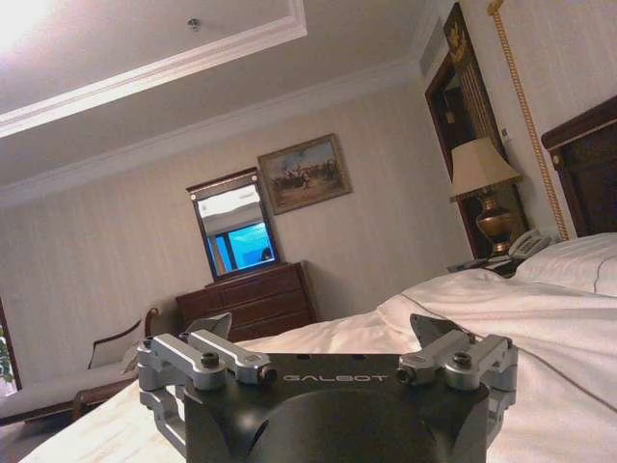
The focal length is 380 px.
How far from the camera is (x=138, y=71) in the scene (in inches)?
111.27

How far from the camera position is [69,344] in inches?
153.53

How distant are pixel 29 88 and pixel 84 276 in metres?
1.961

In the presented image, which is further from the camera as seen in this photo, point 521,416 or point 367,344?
point 367,344

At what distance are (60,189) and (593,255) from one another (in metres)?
4.499

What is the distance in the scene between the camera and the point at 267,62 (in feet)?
10.000

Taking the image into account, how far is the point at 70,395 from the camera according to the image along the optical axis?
3122 millimetres

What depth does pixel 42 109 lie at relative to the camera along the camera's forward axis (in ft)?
9.607

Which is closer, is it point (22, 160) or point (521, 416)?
point (521, 416)

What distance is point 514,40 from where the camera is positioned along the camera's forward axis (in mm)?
2001

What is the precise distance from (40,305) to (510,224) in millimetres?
4428

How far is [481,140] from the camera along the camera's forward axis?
2.304 meters

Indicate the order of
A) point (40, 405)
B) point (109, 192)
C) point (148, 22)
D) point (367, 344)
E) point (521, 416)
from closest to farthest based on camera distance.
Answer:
1. point (521, 416)
2. point (367, 344)
3. point (148, 22)
4. point (40, 405)
5. point (109, 192)

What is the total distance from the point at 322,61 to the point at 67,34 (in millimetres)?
1913

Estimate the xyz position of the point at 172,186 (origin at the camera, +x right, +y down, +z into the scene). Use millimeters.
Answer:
(-1351, -486, 3862)

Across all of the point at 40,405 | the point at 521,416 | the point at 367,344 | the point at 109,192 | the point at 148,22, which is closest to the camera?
the point at 521,416

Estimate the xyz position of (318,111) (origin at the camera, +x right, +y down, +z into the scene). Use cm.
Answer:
(14.5, -122.2, 375.7)

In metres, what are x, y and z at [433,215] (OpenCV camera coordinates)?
(1.243, -0.178, 3.629)

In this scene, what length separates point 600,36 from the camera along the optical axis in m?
1.458

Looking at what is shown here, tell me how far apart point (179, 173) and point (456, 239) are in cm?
282.2

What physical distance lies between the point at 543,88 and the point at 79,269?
423.9 cm

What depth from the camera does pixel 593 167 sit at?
5.335 feet

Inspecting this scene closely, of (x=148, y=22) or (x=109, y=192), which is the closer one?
(x=148, y=22)
